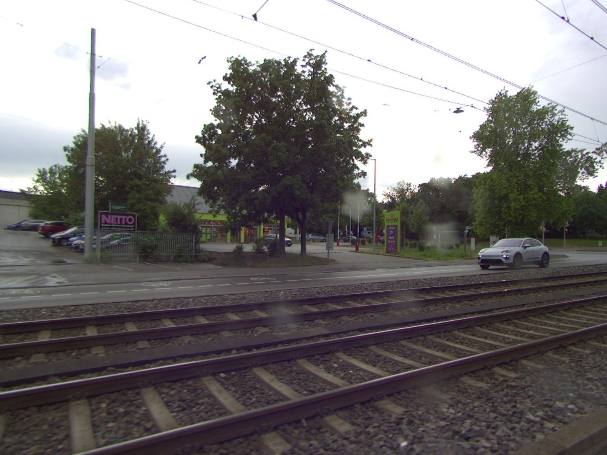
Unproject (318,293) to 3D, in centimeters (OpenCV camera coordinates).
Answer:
(38, 168, 998)

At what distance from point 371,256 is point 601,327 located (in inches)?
810

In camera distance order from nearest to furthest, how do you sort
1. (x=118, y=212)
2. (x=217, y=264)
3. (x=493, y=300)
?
(x=493, y=300), (x=217, y=264), (x=118, y=212)

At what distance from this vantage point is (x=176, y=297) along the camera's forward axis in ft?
27.9

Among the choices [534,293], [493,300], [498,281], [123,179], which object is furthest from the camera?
[123,179]

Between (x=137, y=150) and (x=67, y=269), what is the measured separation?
21.1 meters

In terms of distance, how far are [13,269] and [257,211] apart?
13.2 m

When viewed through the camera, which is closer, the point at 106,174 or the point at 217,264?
the point at 217,264

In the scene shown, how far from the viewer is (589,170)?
125 feet

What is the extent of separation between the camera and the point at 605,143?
36.7 metres

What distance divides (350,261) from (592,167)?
29.2m

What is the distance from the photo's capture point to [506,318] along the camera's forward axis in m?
7.82

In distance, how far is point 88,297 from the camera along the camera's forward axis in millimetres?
9212

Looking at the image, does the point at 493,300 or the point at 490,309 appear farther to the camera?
the point at 493,300

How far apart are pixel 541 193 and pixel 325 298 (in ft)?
127

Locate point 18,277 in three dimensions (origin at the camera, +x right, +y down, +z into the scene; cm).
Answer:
(-1040, 178, 1336)

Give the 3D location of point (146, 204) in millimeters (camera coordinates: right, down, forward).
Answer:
(-13611, -1885, 32170)

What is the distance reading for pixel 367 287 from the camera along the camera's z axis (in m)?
11.2

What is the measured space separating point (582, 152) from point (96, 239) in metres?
42.6

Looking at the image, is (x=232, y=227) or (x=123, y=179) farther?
(x=123, y=179)

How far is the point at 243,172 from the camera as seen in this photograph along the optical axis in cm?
1902

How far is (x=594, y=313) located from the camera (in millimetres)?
8658

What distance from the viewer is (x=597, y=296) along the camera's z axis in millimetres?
10593
